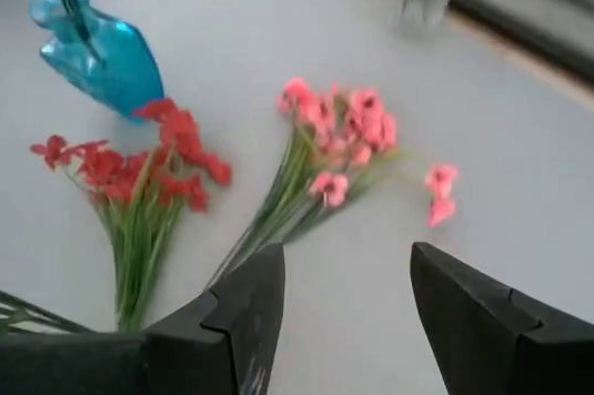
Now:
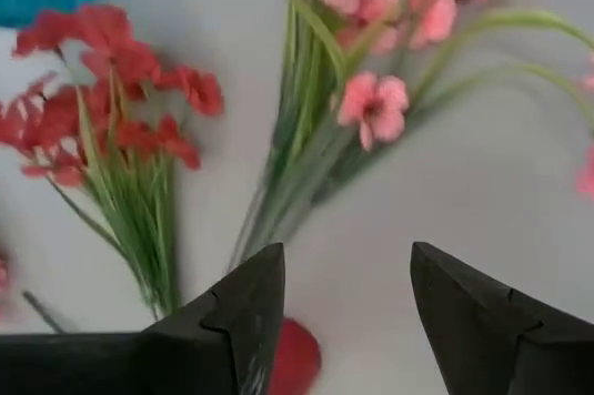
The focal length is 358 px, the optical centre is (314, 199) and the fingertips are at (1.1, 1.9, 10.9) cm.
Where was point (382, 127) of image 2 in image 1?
[333, 197]
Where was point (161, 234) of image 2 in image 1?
[154, 255]
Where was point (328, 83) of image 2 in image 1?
[306, 172]
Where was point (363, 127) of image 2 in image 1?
[325, 194]
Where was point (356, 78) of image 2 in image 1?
[322, 172]
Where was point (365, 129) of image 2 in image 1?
[326, 196]
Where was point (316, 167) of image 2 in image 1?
[291, 217]
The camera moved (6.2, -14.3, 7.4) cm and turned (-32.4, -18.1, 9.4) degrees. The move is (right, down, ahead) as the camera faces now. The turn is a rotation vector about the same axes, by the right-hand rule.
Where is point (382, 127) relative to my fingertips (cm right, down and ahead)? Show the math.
Match in image 1: (333, 197)
Lens distortion: small
With the camera's turn undone = (333, 197) rotated by (32.4, 18.1, -9.4) degrees = (451, -58)
Parallax in y = -58 - 127 = -185 px
Pixels from centre = -58 - 199 = -257 px
Depth = (focal length · move down - pixels from centre · move ahead) / parallax = (358 · (-14.3) - (-257) · 7.4) / (-185) = (-5119.4 - (-1901.8)) / (-185) = -3217.6 / (-185) = 17.4 cm
Right of the camera = (x - centre x) · depth / focal length = (382 - 314) · 17.4 / 358 = 3.3 cm
Down from the camera = (y - centre y) · depth / focal length = (127 - 199) · 17.4 / 358 = -3.5 cm
From the fingertips = (right, down, depth) - fingertips = (3.3, -3.5, 17.4) - (1.1, 1.9, 10.9) = (2.2, -5.4, 6.5) cm
If I closed now, would that point be between the fingertips? no
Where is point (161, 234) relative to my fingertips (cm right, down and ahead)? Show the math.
Match in image 1: (154, 255)
Lens distortion: small
With the camera's turn undone = (154, 255) rotated by (32.4, 18.1, -9.4) degrees = (267, 63)
Parallax in y = 63 - 234 = -171 px
Pixels from centre = 63 - 199 = -136 px
Depth = (focal length · move down - pixels from centre · move ahead) / parallax = (358 · (-14.3) - (-136) · 7.4) / (-171) = (-5119.4 - (-1006.4)) / (-171) = -4113 / (-171) = 24.1 cm
Right of the camera = (x - centre x) · depth / focal length = (161 - 314) · 24.1 / 358 = -10.3 cm
Down from the camera = (y - centre y) · depth / focal length = (234 - 199) · 24.1 / 358 = 2.4 cm
From the fingertips = (right, down, depth) - fingertips = (-10.3, 2.4, 24.1) - (1.1, 1.9, 10.9) = (-11.4, 0.5, 13.2) cm
If I closed now, would that point be between the fingertips? no
